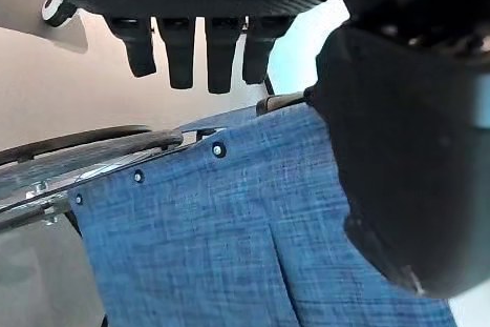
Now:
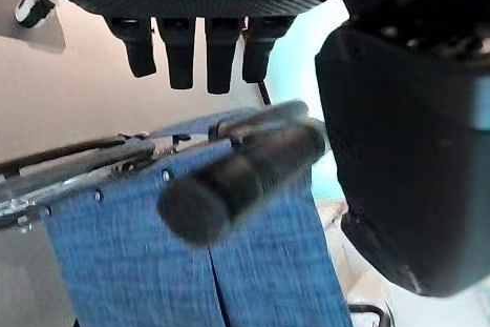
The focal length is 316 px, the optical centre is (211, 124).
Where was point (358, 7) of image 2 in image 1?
on the gripper
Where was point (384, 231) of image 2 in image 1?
on the gripper
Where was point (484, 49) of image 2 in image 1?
on the gripper
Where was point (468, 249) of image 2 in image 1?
on the gripper
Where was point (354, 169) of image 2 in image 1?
on the gripper
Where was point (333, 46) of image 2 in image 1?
on the gripper
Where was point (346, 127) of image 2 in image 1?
on the gripper
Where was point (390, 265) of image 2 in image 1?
on the gripper
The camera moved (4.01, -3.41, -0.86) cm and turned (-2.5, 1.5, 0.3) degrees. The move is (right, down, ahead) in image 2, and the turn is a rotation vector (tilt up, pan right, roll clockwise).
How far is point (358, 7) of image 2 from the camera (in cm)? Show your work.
Same point in image 1: it moves with the camera, so can't triangulate
Depth ≈ 5.6 cm
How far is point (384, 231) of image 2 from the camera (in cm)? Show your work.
Same point in image 1: it moves with the camera, so can't triangulate
Depth ≈ 6.9 cm
